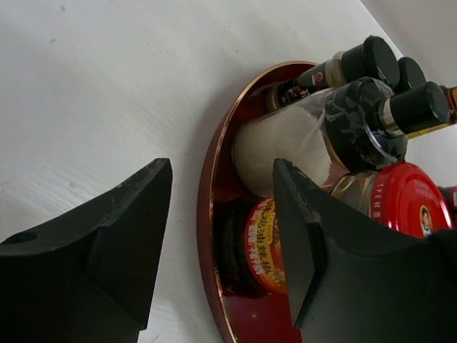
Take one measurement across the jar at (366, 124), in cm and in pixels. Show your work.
Physical span ~ 14.4 cm
Edges: (235, 166), (445, 100)
Span in the image = sqrt((445 - 235)**2 + (166 - 100)**2) = 220 px
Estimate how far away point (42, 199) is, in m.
0.200
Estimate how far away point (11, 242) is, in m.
0.072
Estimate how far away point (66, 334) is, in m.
0.066
